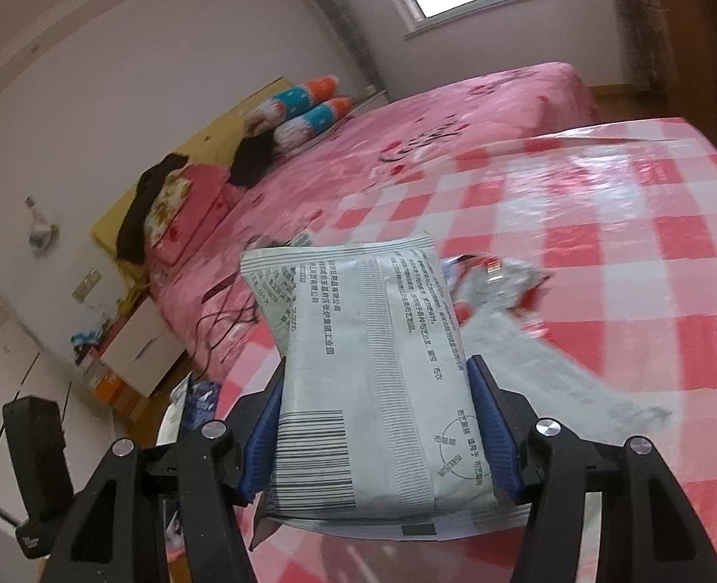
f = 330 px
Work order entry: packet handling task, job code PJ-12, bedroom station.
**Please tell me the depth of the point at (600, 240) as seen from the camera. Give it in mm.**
232 mm.

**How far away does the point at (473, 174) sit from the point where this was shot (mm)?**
432 mm.

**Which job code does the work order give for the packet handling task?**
The job code is PJ-12.

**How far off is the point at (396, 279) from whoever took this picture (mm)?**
136 mm.

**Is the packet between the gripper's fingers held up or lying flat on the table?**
Held up

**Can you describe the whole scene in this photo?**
A black gripper with blue pads holds a pale printed packet above a table covered in a red and white checkered cloth. Behind it is a bedroom with a bed dressed in pink bedding and a yellow headboard. The view is tilted, and part of a window shows at the top.

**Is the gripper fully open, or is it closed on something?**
The gripper is closed on a printed packet.

